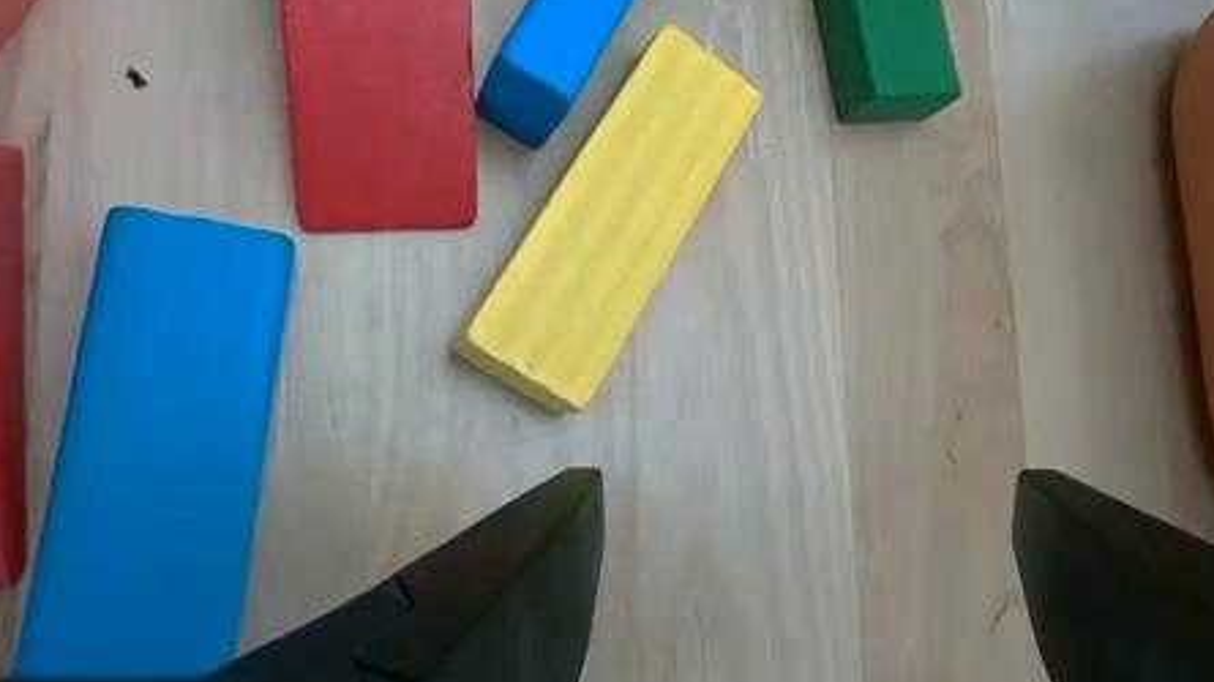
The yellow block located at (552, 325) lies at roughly 147 mm from the camera.
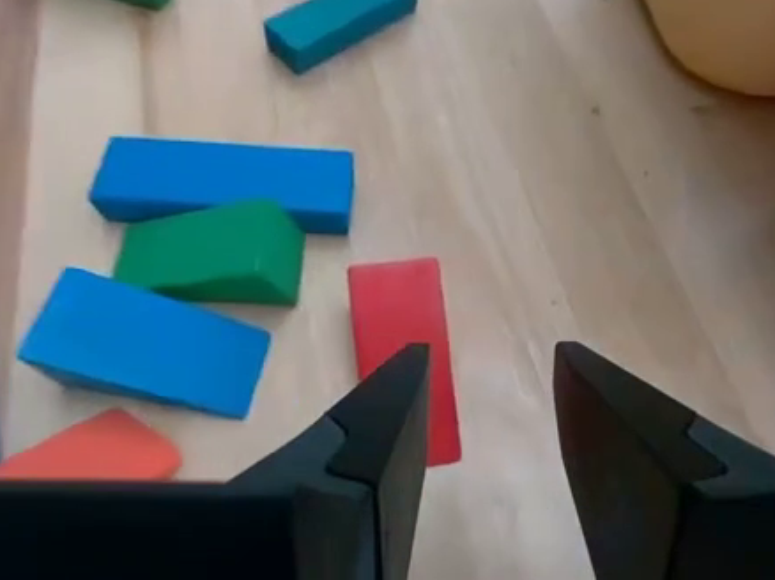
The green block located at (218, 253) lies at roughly 188 mm from the camera.
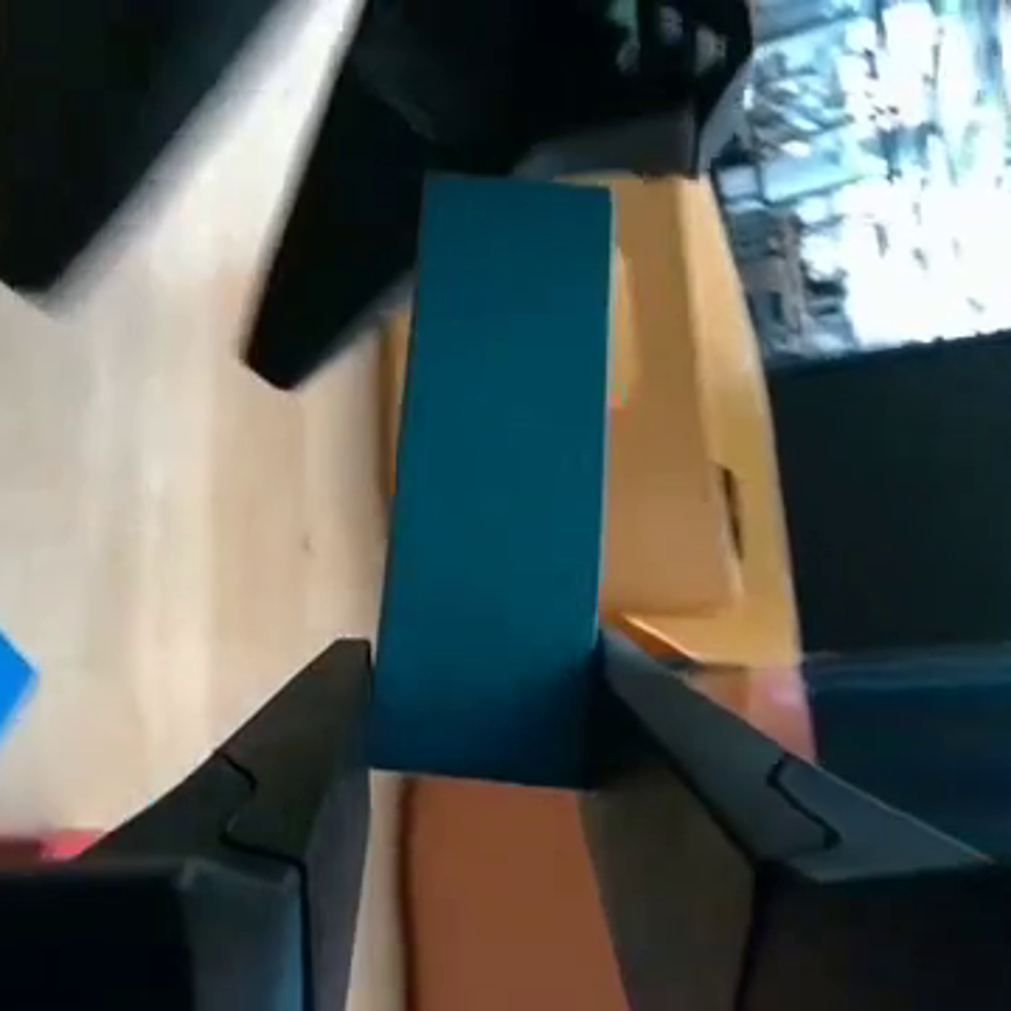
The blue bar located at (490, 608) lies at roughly 101 mm from the camera.
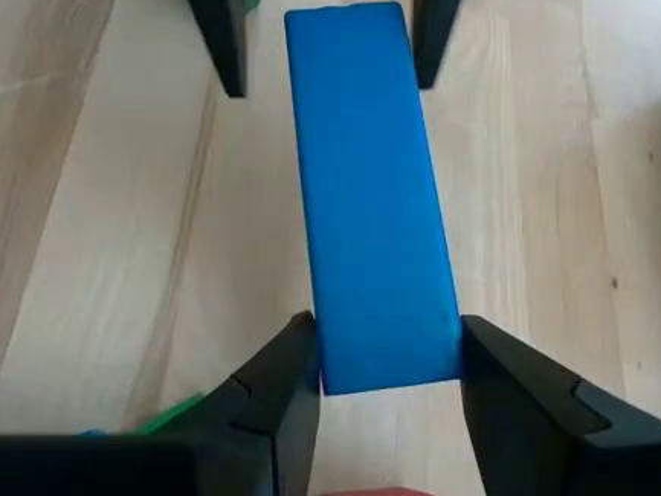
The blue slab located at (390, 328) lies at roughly 98 mm from the camera.
